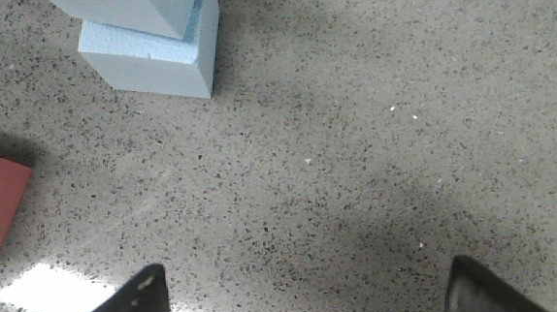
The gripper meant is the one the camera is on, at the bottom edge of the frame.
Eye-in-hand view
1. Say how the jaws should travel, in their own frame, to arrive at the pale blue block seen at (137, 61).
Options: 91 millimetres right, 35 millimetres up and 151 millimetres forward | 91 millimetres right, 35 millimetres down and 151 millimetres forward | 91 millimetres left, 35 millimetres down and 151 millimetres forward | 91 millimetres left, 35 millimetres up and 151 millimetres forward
91 millimetres left, 35 millimetres up and 151 millimetres forward
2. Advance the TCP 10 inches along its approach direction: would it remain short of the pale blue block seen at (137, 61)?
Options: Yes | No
No
